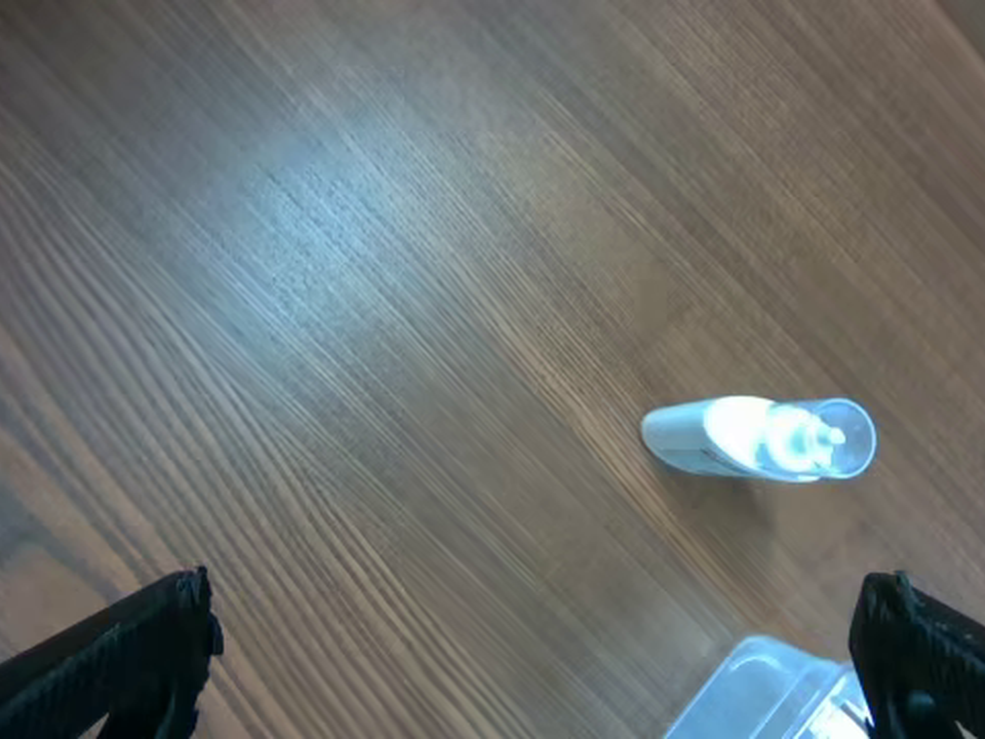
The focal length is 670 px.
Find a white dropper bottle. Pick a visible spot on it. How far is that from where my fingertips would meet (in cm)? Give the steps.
Where the fingertips would meet: pixel (531, 605), depth ~ 9.5 cm
White dropper bottle: pixel (737, 434), depth ~ 28.2 cm
Forward = object depth - fingertip depth = 28.2 - 9.5 = 18.7 cm
Right of the fingertips ~ 8.5 cm
Down from the fingertips ~ -0.7 cm
Straight-line distance = sqrt(forward**2 + right**2 + down**2) = sqrt(18.7**2 + 8.5**2 + (-0.7)**2) = 20.6 cm
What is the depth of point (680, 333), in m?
0.39
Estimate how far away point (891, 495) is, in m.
0.40
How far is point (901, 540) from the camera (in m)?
0.40
